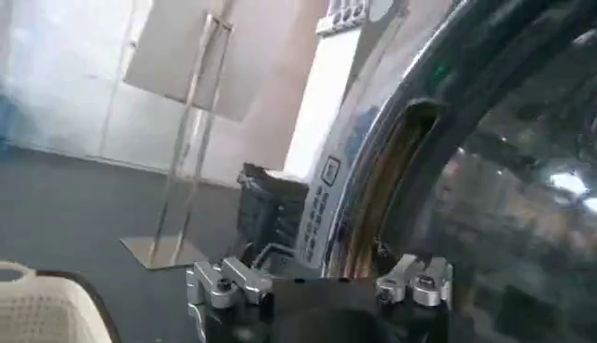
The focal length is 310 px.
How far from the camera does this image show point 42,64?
2.252 meters

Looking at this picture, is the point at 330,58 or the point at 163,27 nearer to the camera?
the point at 163,27

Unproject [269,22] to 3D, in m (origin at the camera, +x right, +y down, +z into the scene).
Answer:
(-0.147, -0.713, 1.411)

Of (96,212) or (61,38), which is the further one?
(61,38)

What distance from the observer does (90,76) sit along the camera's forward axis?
2.432 m

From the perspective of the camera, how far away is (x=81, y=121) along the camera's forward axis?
246.3 centimetres

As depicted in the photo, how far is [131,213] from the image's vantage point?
1.659 m

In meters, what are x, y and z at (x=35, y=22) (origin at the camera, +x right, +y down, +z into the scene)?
(-1.920, -1.109, 2.185)

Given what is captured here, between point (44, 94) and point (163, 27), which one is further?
point (44, 94)

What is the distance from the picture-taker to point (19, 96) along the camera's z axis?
221.9 cm

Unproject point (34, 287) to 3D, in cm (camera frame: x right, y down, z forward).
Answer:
(-48.1, 20.1, 54.2)

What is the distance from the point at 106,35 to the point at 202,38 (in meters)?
1.770

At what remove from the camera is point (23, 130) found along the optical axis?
2.269 meters

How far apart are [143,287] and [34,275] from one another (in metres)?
0.518

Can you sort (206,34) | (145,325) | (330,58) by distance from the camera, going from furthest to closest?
(330,58), (206,34), (145,325)

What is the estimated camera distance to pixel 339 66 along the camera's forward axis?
181.2cm

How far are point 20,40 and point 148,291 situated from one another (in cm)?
232.8

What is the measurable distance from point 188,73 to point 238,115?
30.9 centimetres

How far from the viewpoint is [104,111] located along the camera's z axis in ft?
8.314

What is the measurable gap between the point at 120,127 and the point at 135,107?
8.39 inches

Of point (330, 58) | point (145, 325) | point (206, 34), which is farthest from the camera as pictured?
point (330, 58)

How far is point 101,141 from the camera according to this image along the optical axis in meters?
2.574

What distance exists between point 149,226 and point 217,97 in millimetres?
762
